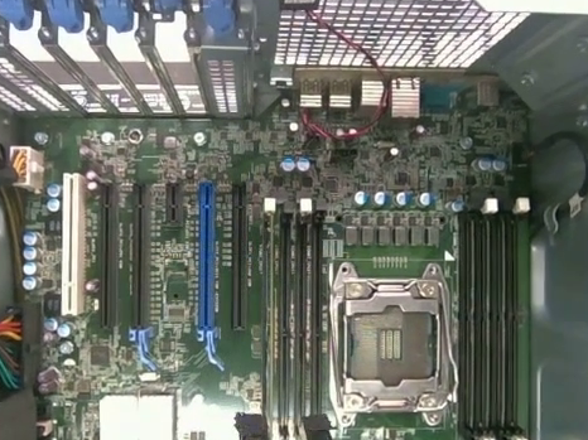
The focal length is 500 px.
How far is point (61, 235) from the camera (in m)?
0.32
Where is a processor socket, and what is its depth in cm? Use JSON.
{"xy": [391, 361], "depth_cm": 31.9}
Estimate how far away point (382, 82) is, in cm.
29.6
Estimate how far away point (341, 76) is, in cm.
29.6
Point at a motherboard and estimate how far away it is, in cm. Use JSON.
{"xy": [223, 269], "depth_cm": 32.1}
